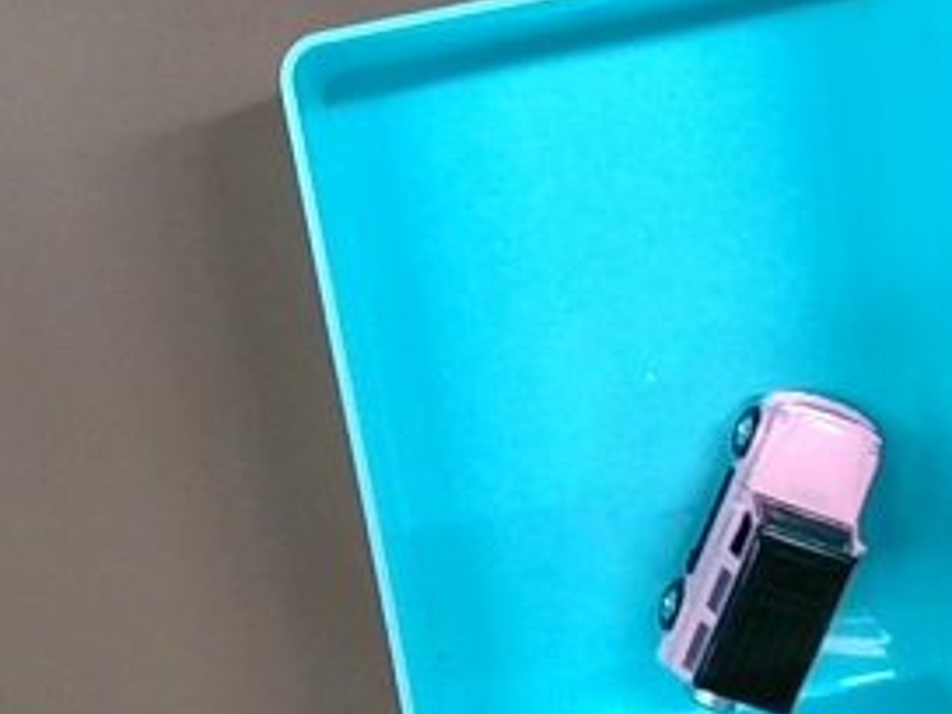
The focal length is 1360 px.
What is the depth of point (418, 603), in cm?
57.2
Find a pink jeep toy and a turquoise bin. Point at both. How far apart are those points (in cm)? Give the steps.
Pink jeep toy: pixel (750, 610), depth ≈ 51.1 cm
Turquoise bin: pixel (624, 201), depth ≈ 54.6 cm
Difference across the image ≈ 16.3 cm
Depth difference = 54.6 - 51.1 = 3.5 cm
Distance = √(difference across the image² + depth difference²) = √(16.3² + 3.5²) = 16.7 cm
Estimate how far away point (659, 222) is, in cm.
54.7
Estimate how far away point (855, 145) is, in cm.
54.1
